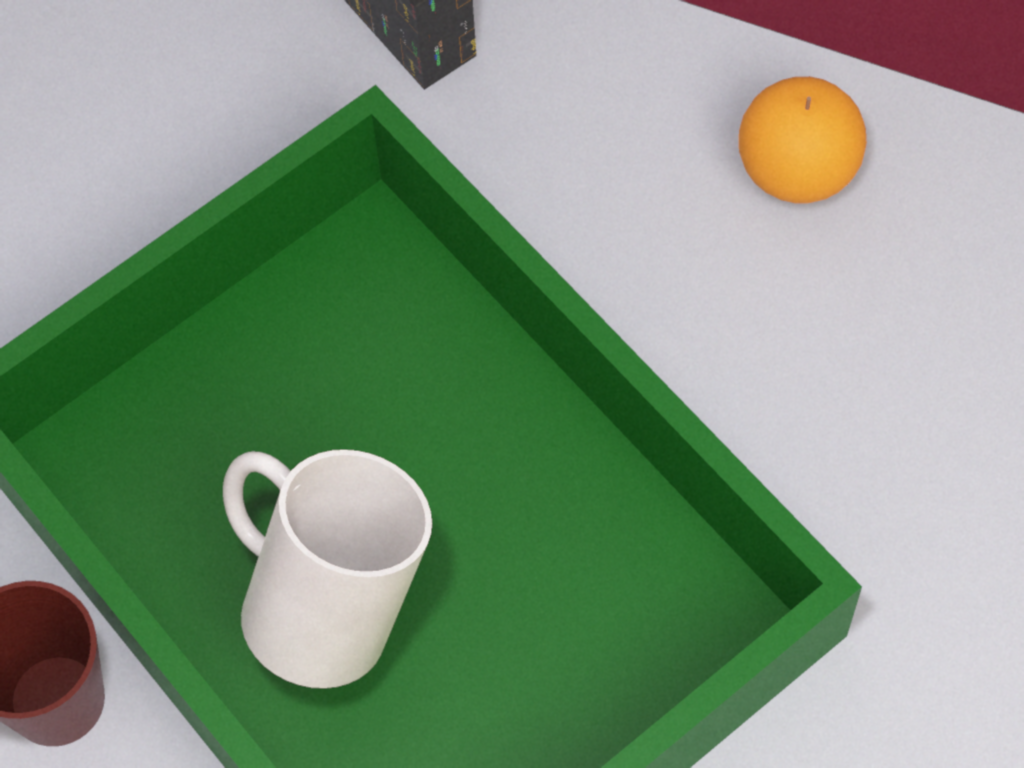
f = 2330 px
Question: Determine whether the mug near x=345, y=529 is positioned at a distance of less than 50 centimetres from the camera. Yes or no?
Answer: No.

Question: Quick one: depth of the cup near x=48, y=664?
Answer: Looks like 125 centimetres.

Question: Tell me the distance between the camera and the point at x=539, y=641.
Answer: Depth: 125 centimetres.

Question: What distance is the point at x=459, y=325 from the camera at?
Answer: Estimated at 134 centimetres.

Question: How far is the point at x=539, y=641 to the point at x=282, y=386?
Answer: They're about 21 centimetres apart.

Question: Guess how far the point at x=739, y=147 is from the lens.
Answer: Somewhere near 135 centimetres.

